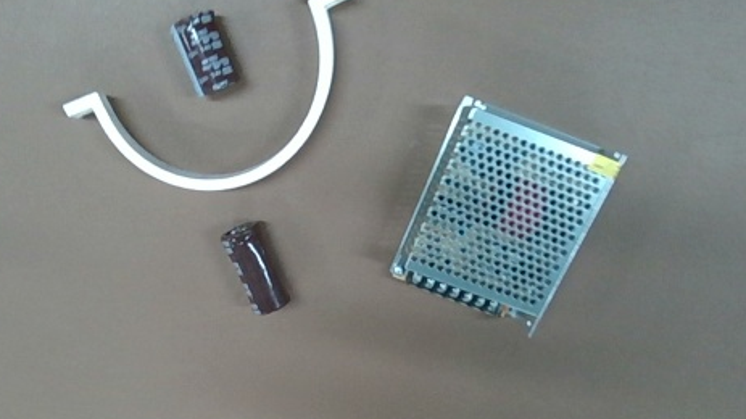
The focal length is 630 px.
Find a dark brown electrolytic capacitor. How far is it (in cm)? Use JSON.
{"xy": [244, 240], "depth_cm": 43.0}
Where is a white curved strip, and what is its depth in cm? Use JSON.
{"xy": [97, 103], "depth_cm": 40.4}
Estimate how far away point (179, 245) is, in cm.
45.6
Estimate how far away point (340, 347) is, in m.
0.474
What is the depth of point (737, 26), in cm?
38.5
